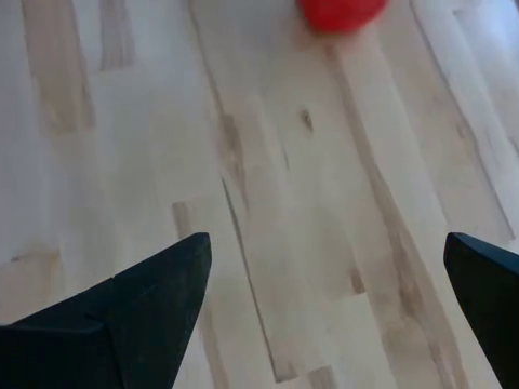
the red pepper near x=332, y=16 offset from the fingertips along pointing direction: 25.8cm.
